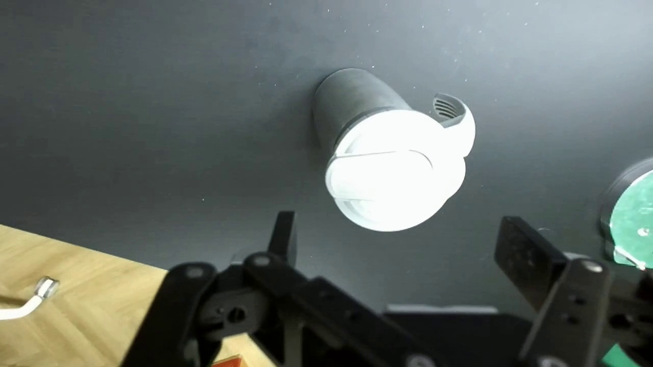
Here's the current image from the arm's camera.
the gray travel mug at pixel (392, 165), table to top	9.6 inches
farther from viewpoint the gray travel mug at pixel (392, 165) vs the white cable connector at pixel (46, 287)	the white cable connector
